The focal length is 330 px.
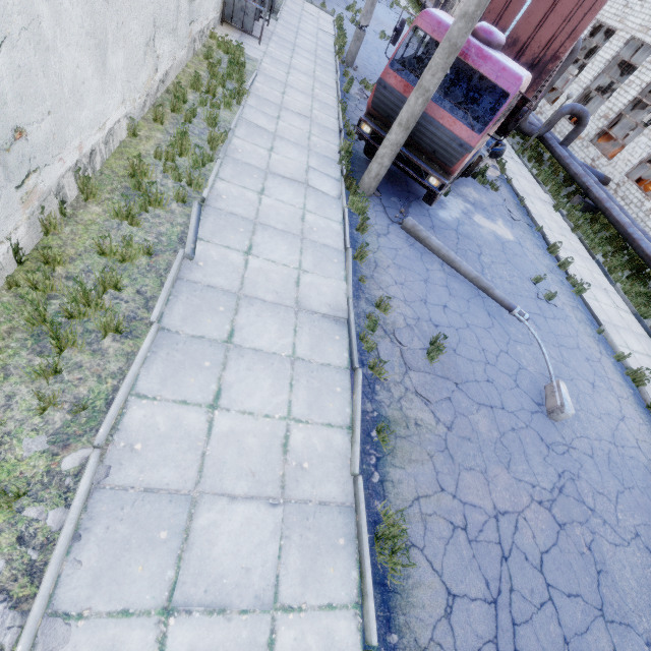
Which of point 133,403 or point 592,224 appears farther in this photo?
point 592,224

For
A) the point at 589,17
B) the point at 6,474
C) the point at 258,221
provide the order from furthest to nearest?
the point at 589,17
the point at 258,221
the point at 6,474

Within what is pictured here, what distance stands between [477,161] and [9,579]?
44.2ft

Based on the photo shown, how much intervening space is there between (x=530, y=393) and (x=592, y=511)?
2245 millimetres

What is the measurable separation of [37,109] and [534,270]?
41.2 ft

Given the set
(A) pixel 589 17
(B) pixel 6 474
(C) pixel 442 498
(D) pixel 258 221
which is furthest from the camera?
(A) pixel 589 17

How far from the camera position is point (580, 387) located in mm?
7949

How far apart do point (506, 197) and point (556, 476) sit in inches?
464

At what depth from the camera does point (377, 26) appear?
25688mm

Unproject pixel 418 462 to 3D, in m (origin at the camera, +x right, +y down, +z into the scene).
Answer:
(1.42, 2.09, 4.97)

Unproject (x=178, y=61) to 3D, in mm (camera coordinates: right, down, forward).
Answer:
(-3870, -6950, 8570)

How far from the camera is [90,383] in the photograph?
3814 mm

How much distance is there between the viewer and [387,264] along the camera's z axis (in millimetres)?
7613

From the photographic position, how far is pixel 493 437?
19.2 feet

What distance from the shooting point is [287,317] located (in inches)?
218

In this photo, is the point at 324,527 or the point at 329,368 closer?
the point at 324,527

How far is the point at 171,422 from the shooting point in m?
3.93

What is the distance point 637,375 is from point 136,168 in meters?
13.4

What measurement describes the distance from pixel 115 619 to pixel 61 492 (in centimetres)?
125

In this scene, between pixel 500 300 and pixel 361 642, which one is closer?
pixel 361 642

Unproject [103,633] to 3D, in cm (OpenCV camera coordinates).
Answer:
(-191, 264, 279)

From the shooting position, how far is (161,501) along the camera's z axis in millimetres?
3457

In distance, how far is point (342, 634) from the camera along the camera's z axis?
3.43m
